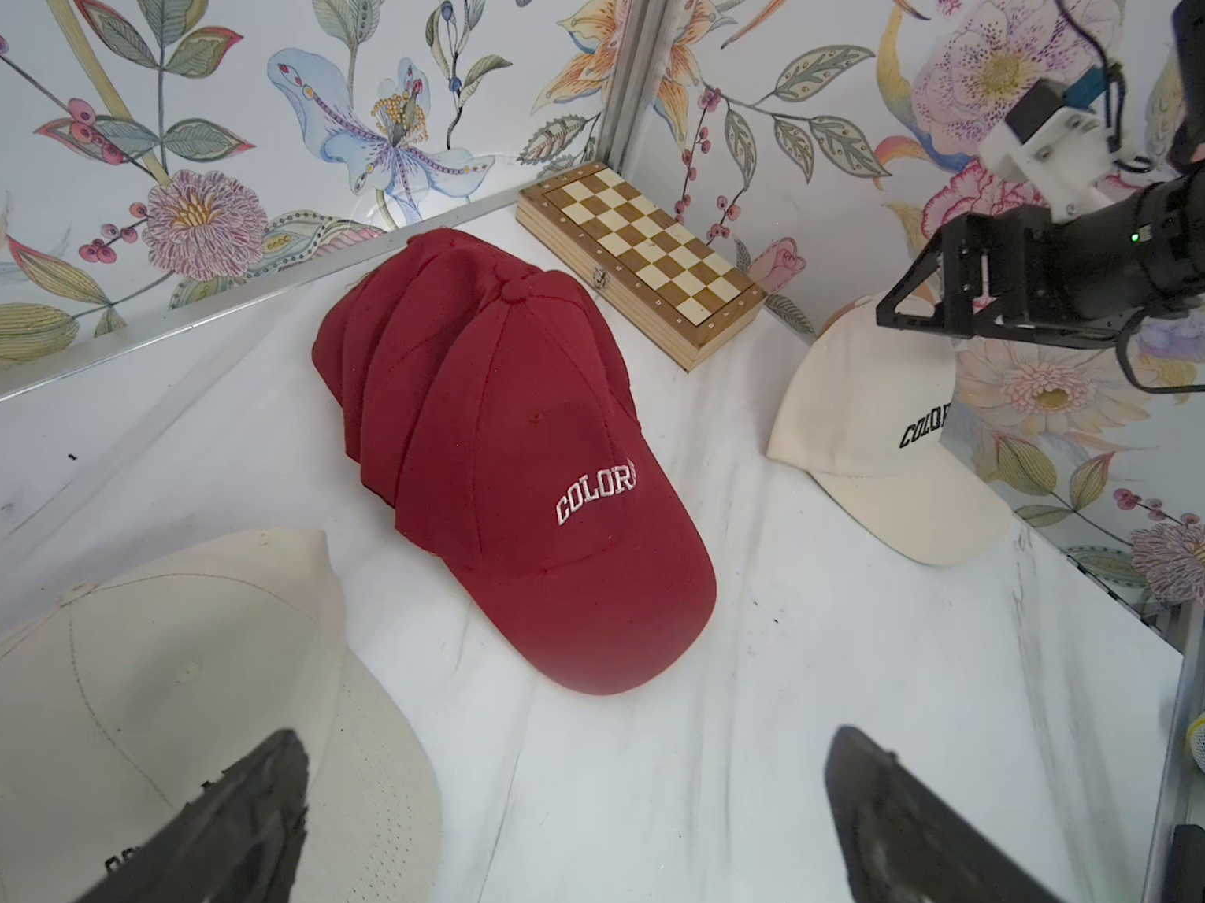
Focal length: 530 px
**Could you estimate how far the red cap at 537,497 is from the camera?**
It's 0.299 meters away.

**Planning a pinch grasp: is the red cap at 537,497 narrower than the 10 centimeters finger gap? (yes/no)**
No.

